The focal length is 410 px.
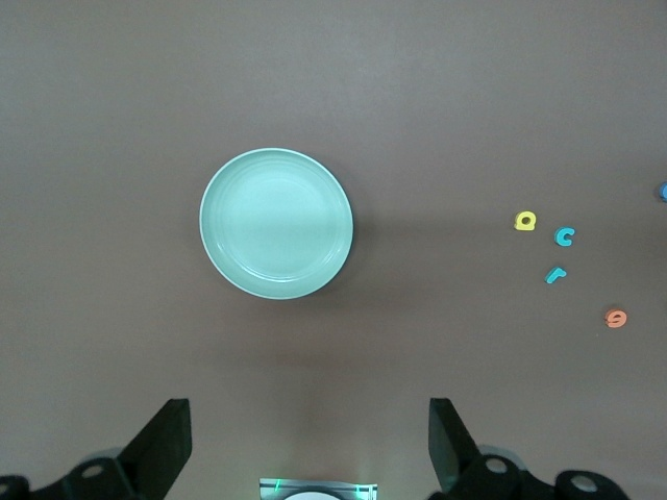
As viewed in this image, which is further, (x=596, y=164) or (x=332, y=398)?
(x=332, y=398)

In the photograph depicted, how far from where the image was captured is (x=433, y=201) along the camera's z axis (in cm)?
52.5

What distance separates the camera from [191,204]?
0.54 m

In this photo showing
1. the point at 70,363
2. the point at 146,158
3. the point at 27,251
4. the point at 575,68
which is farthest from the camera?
the point at 70,363

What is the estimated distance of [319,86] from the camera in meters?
0.49

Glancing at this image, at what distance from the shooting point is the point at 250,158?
0.50 meters

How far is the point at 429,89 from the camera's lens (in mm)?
486

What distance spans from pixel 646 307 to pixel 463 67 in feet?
1.36

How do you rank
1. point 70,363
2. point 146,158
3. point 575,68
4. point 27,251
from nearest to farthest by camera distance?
1. point 575,68
2. point 146,158
3. point 27,251
4. point 70,363

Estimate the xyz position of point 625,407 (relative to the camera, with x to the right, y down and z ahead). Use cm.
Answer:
(43.4, 23.0, 60.0)

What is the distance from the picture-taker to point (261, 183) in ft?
1.72

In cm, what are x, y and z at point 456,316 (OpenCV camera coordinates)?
(17.0, 8.7, 56.9)

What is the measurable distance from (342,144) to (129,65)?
279 mm

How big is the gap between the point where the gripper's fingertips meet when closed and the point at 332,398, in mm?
480

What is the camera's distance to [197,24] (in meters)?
0.48

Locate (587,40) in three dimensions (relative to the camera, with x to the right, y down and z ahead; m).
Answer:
(0.290, -0.249, 0.464)

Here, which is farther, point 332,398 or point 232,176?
point 332,398

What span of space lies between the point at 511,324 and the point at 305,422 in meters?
0.34

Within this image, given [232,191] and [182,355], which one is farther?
[182,355]

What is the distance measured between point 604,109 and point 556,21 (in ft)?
0.40

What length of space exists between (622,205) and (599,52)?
0.19 m

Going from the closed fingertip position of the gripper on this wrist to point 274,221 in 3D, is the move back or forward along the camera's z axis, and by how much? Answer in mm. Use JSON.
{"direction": "forward", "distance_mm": 373}

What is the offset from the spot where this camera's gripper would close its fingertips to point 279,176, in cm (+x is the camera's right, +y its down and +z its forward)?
(-6.3, -16.3, 35.6)

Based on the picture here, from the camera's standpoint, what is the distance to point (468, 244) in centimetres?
53.9

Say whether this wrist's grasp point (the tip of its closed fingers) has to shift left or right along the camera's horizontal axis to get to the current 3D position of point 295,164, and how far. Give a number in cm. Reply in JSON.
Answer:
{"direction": "left", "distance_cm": 4.2}

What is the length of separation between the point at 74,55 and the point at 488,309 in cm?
62.9

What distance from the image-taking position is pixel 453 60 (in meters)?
0.48
